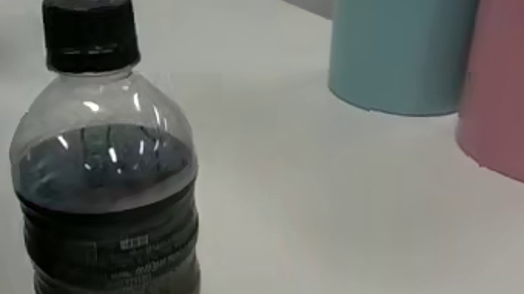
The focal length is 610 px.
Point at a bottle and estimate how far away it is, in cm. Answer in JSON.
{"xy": [104, 182], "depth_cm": 20.2}
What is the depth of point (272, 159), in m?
0.494
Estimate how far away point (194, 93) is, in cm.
61.1
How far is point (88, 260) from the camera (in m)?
0.214
